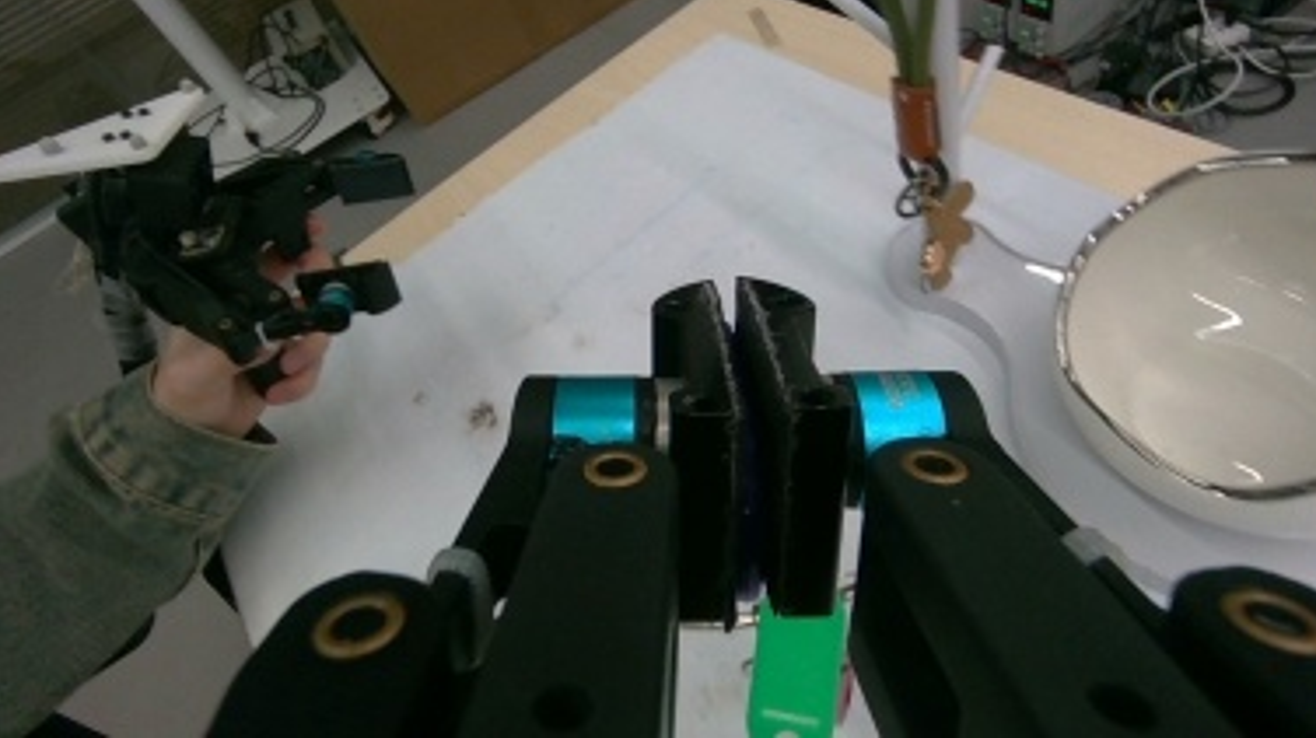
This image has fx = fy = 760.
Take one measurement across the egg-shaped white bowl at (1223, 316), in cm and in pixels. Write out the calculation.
Real size ≈ 13.0 cm
Edge pixels: (1223, 159), (1223, 522)
Size in the image = 522 − 159 = 363 px
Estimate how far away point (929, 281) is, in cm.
37.3
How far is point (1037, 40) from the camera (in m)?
1.39
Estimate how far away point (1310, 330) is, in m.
0.30
